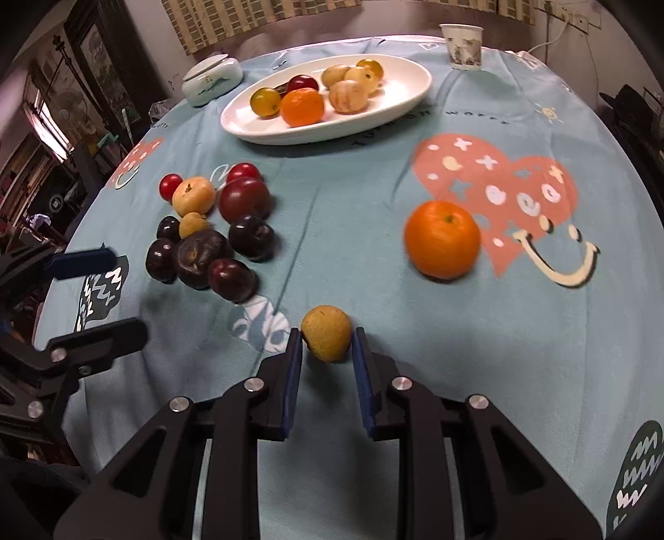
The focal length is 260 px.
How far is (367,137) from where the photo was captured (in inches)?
8.31

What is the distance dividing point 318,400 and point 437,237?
0.10 meters

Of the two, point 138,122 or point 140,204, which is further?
point 138,122

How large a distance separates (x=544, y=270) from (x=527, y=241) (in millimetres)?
23

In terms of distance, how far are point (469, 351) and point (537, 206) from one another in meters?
0.12

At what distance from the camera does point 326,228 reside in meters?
0.17

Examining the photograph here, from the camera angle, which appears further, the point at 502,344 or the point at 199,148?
the point at 199,148

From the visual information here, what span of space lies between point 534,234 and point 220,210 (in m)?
0.23

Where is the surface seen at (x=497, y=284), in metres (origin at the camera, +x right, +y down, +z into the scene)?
(0.099, 0.008, 0.127)

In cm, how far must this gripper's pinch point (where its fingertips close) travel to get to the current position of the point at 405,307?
4.5

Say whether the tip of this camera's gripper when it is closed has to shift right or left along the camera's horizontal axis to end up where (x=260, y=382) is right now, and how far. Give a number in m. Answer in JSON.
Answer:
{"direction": "left", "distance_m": 0.024}

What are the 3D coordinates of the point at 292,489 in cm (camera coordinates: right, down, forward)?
(-1.9, 11.6, 9.8)

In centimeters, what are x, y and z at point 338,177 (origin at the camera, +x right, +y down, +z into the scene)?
(0.8, -7.3, 19.1)

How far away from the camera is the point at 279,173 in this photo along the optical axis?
0.21 meters

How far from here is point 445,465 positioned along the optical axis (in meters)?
0.04

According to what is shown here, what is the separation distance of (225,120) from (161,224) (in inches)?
5.62

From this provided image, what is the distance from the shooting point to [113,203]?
296 millimetres

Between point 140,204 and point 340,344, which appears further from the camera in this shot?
point 140,204

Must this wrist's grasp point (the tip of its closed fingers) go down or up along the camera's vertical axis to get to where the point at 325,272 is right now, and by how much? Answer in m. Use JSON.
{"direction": "up", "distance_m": 0.036}

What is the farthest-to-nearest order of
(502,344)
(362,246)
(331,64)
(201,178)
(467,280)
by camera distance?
(331,64)
(201,178)
(362,246)
(467,280)
(502,344)

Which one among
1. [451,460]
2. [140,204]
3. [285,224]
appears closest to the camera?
[451,460]

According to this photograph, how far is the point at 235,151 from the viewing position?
0.826ft

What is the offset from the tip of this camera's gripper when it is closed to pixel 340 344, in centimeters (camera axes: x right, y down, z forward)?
(0.4, -0.3, -1.4)

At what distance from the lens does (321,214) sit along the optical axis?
0.585 ft

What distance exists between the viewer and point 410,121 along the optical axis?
0.700 feet

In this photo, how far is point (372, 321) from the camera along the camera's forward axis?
0.449ft

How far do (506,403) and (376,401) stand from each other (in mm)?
85
